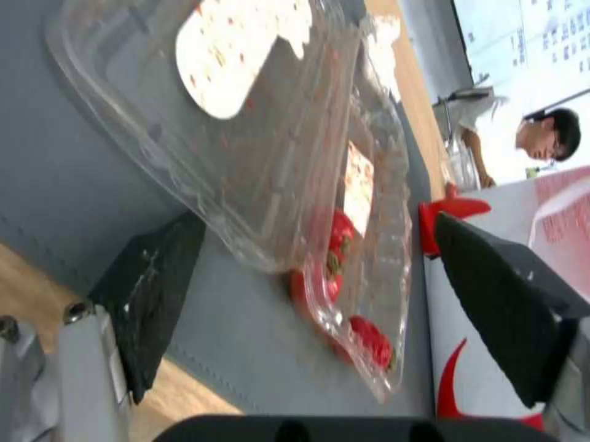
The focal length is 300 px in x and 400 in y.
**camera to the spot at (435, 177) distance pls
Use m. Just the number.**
0.576

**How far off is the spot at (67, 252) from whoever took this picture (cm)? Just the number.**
8.4

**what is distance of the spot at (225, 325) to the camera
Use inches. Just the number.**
4.8

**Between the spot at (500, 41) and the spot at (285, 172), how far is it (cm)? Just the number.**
322.7

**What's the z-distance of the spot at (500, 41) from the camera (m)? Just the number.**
2.574

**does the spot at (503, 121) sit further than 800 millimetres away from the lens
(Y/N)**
Y

